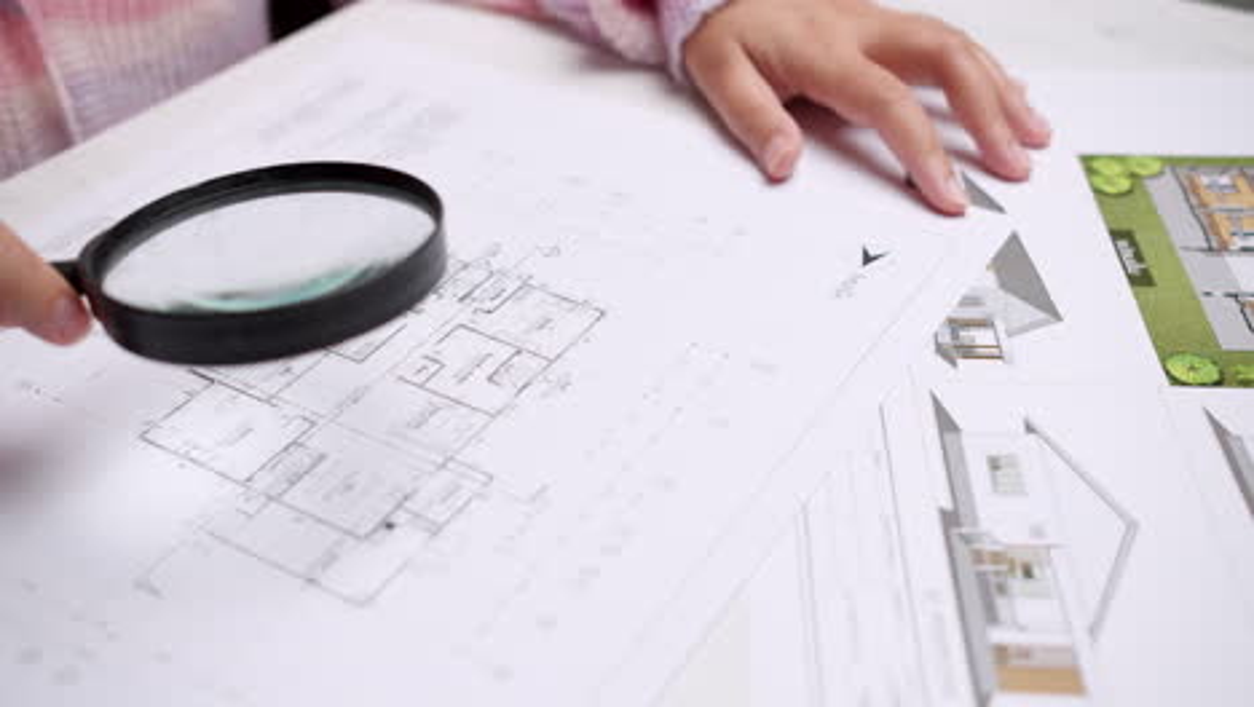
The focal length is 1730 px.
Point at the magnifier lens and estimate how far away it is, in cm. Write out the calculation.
Location: (269, 253)
Edge pixels: (103, 285), (435, 223)
Size in pixels = sqrt((435 - 103)^2 + (285 - 223)^2) = 338 px
True size: about 7.8 cm
Depth = focal length * true size / size in pixels = 1730 * 7.8 / 338 = 39.9 cm
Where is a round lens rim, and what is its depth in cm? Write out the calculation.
Location: (271, 320)
Edge pixels: (92, 303), (443, 239)
Size in pixels = sqrt((443 - 92)^2 + (303 - 239)^2) = 357 px
True size: about 7.7 cm
Depth = focal length * true size / size in pixels = 1730 * 7.7 / 357 = 37.3 cm
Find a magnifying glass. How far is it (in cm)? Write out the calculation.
Location: (263, 263)
Edge pixels: (81, 293), (443, 231)
Size in pixels = sqrt((443 - 81)^2 + (293 - 231)^2) = 367 px
True size: about 8.4 cm
Depth = focal length * true size / size in pixels = 1730 * 8.4 / 367 = 39.6 cm
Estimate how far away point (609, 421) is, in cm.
44.1
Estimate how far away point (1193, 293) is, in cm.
50.0
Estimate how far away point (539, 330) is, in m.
0.474
